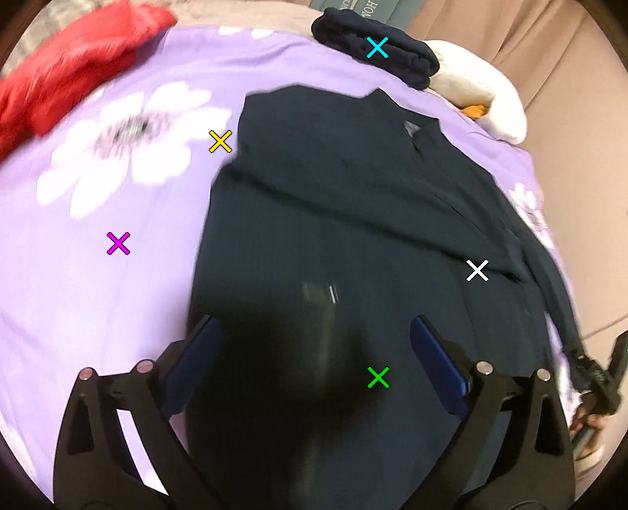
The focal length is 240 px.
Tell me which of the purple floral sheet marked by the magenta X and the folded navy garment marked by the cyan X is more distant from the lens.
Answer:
the folded navy garment
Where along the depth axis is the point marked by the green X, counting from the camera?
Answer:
16.1 cm
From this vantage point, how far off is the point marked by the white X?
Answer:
24.5 cm
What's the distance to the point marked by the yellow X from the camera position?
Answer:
25.6 cm
